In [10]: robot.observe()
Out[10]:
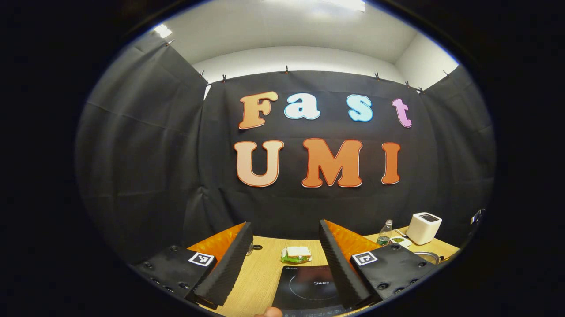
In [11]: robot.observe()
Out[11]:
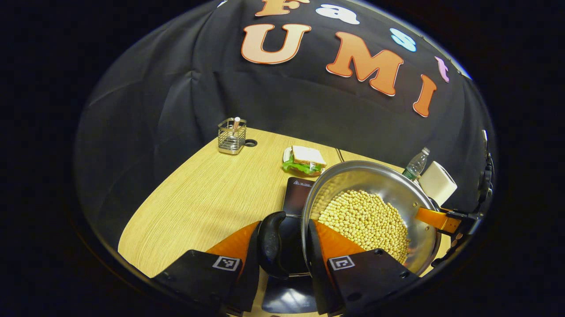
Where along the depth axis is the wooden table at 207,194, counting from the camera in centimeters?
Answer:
28 centimeters
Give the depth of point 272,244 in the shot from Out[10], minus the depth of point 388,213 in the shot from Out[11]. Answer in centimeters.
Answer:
46 centimeters
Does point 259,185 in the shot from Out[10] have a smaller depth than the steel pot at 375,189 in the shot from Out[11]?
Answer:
no
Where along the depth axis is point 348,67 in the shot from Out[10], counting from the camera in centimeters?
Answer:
103 centimeters
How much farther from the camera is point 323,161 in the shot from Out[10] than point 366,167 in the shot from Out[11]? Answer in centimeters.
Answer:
59 centimeters
